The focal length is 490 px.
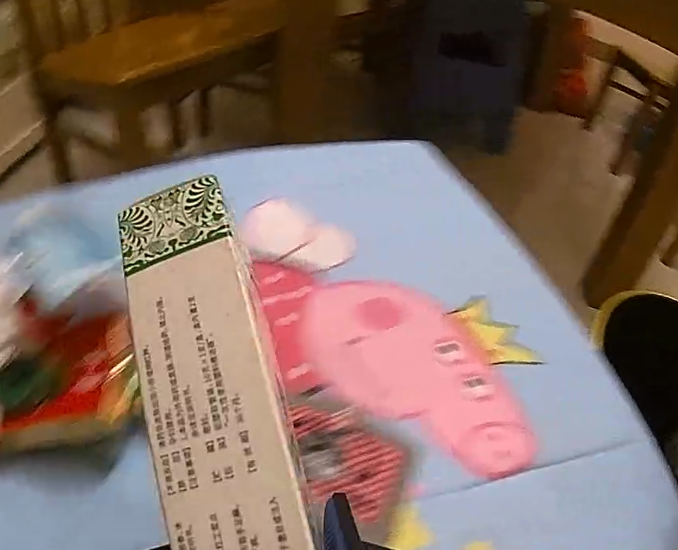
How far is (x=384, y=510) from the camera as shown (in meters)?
0.21

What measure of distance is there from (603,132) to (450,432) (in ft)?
7.44

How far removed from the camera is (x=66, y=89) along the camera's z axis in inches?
32.04

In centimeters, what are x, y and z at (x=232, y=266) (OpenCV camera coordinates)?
(-2.3, -0.2, 10.4)

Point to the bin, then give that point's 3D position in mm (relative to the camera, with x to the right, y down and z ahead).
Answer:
(603,311), at (235, 19, 391)

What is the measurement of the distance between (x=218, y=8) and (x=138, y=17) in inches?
8.07

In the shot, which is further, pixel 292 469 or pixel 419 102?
pixel 419 102

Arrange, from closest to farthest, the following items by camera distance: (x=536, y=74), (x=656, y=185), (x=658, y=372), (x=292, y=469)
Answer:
(x=292, y=469) → (x=658, y=372) → (x=656, y=185) → (x=536, y=74)

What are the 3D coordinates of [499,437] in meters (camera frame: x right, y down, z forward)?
(0.089, 0.083, 0.246)

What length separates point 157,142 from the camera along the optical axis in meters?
1.41

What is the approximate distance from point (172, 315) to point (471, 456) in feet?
0.62

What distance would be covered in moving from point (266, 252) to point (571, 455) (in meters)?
0.23

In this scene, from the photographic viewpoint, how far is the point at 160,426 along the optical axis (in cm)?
8.8

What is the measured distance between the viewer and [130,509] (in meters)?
0.20

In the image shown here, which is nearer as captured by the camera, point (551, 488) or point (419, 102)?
point (551, 488)

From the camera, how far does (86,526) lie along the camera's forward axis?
18.5 centimetres

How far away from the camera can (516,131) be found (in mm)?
1766

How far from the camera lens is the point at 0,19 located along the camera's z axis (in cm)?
145.9
